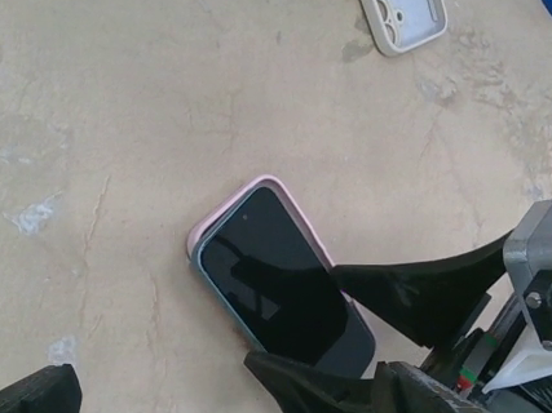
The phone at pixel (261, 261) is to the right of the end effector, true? Yes
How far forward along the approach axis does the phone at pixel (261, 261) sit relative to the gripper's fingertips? The phone at pixel (261, 261) is 15.3 centimeters ahead.
